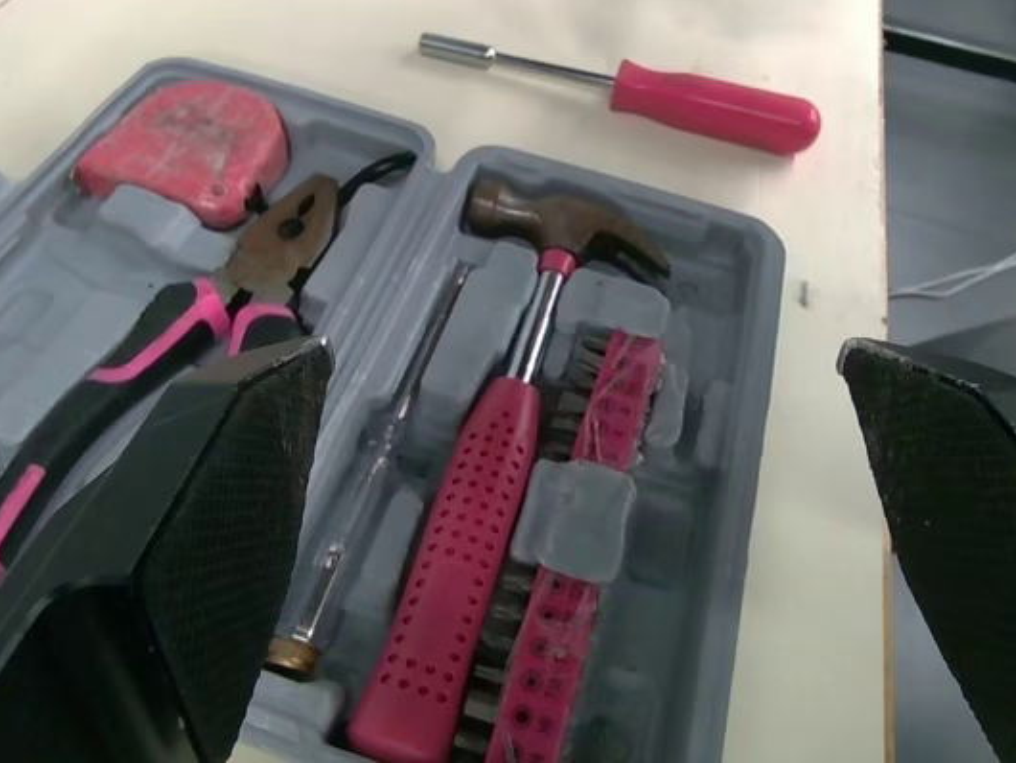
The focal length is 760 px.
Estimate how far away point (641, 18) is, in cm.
37.2
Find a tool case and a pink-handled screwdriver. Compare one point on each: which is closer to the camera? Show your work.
Tool case: at (39, 269), depth ≈ 23.6 cm
Pink-handled screwdriver: at (733, 112), depth ≈ 31.6 cm
Comparison: 23.6 < 31.6
Answer: tool case
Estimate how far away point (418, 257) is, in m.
0.245
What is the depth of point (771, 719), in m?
0.189
